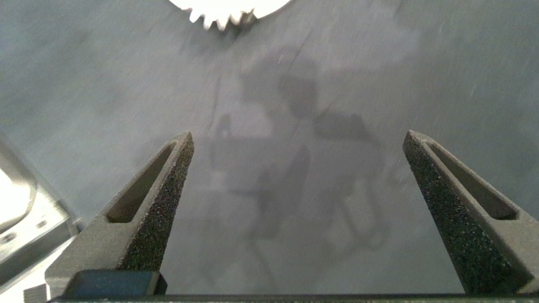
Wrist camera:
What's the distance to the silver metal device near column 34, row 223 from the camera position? Around 261mm.
